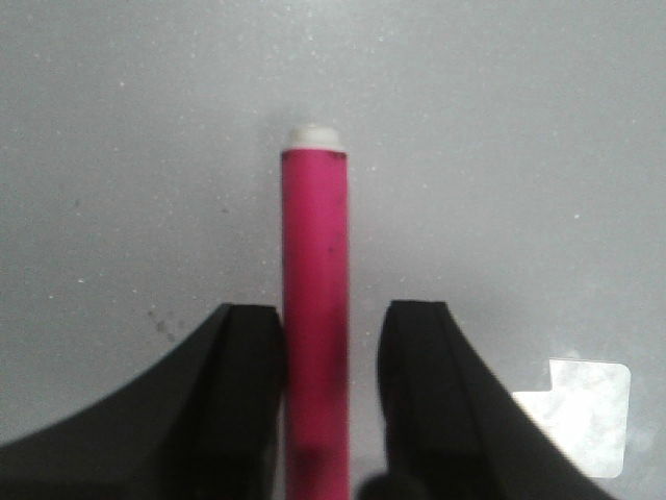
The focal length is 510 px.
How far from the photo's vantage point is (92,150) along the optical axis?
13.1cm

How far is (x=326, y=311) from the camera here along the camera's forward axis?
0.112 metres

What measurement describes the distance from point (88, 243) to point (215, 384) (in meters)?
0.065

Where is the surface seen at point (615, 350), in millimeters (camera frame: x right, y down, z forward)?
(71, 31, 130)

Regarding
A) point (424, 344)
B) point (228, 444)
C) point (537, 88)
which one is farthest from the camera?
point (537, 88)

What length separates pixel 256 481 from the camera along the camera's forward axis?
0.249 feet

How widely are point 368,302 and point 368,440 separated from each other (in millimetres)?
35

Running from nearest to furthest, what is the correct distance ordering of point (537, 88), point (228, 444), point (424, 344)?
point (228, 444), point (424, 344), point (537, 88)

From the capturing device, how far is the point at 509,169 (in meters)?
0.129

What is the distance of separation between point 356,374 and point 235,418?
55mm

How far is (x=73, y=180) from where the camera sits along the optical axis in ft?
0.430

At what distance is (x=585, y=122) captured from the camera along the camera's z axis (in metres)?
0.129

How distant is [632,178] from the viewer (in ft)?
0.423

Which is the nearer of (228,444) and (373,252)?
(228,444)

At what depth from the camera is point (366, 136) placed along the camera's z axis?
130 mm

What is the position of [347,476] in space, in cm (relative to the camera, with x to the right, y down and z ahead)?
(0.3, 5.8, 11.9)

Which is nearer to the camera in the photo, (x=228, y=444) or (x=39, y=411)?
(x=228, y=444)

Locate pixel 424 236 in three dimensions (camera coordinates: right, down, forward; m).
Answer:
(0.023, 0.003, 0.130)

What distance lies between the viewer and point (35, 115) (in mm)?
131

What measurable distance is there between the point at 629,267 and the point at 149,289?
0.122 m

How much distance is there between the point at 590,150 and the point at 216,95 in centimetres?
9.5

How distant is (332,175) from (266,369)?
43 millimetres
